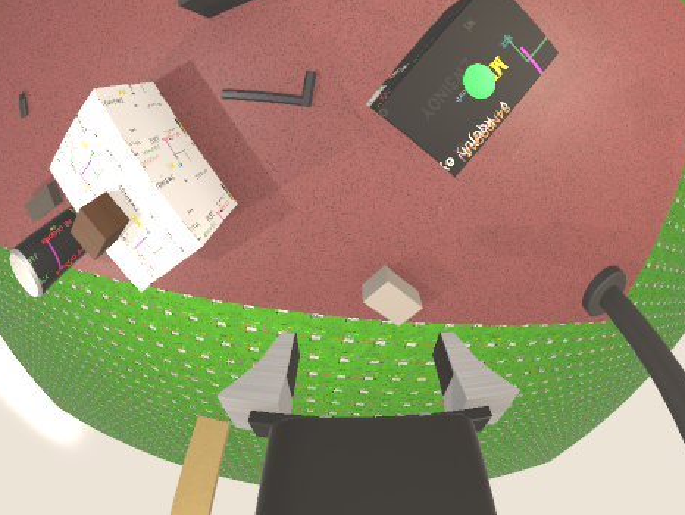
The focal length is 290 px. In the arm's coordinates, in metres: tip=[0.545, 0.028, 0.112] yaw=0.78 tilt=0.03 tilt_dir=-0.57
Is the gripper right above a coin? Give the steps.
Coin: at (478, 81)
Where the gripper would land: (357, 209)
Error right in the picture ≈ 0.064 m
Error up in the picture ≈ 0.122 m
Picture right, in the arm's axes = (cos(yaw), sin(yaw)) = (cos(0.78), sin(0.78)) = (0.711, 0.703)
Picture up, in the arm's axes = (-sin(yaw), cos(yaw)) = (-0.703, 0.711)
Move = error right · picture right + error up · picture up = 0.064 · (0.711, 0.703) + 0.122 · (-0.703, 0.711) = (-0.040, 0.132) m
Goal = tip + move = (0.545, 0.028) + (-0.040, 0.132) = (0.505, 0.160) m
Length of the move = √((-0.040)² + 0.132²) = 0.138 m
Lined up (within 0.02 m)? 0.138 ≥ 0.02, so no
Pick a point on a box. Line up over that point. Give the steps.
Box: at (440, 71)
Where the gripper would land: (357, 209)
Error right in the picture ≈ 0.041 m
Error up in the picture ≈ 0.125 m
Picture right, in the arm's axes = (cos(yaw), sin(yaw)) = (cos(0.78), sin(0.78)) = (0.711, 0.703)
Picture up, in the arm's axes = (-sin(yaw), cos(yaw)) = (-0.703, 0.711)
Move = error right · picture right + error up · picture up = 0.041 · (0.711, 0.703) + 0.125 · (-0.703, 0.711) = (-0.059, 0.118) m
Goal = tip + move = (0.545, 0.028) + (-0.059, 0.118) = (0.486, 0.146) m
Length of the move = √((-0.059)² + 0.118²) = 0.132 m
Lined up before the move (within 0.02 m)? 0.132 ≥ 0.02, so no
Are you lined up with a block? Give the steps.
Block: at (391, 296)
Where the gripper would land: (357, 209)
Error right in the picture ≈ 0.036 m
Error up in the picture ≈ -0.083 m
Picture right, in the arm's axes = (cos(yaw), sin(yaw)) = (cos(0.78), sin(0.78)) = (0.711, 0.703)
Picture up, in the arm's axes = (-sin(yaw), cos(yaw)) = (-0.703, 0.711)
Move = error right · picture right + error up · picture up = 0.036 · (0.711, 0.703) + (-0.083) · (-0.703, 0.711) = (0.084, -0.034) m
Goal = tip + move = (0.545, 0.028) + (0.084, -0.034) = (0.629, -0.006) m
Length of the move = √(0.084² + (-0.034)²) = 0.091 m
Lined up (within 0.02 m)? 0.091 ≥ 0.02, so no
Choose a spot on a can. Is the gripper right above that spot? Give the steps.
Can: at (46, 253)
Where the gripper would land: (357, 209)
Error right in the picture ≈ -0.342 m
Error up in the picture ≈ 0.000 m
Picture right, in the arm's axes = (cos(yaw), sin(yaw)) = (cos(0.78), sin(0.78)) = (0.711, 0.703)
Picture up, in the arm's axes = (-sin(yaw), cos(yaw)) = (-0.703, 0.711)
Move = error right · picture right + error up · picture up = -0.342 · (0.711, 0.703) + 0.000 · (-0.703, 0.711) = (-0.243, -0.240) m
Goal = tip + move = (0.545, 0.028) + (-0.243, -0.240) = (0.302, -0.212) m
Length of the move = √((-0.243)² + (-0.240)²) = 0.342 m
Lined up (within 0.02 m)? 0.342 ≥ 0.02, so no
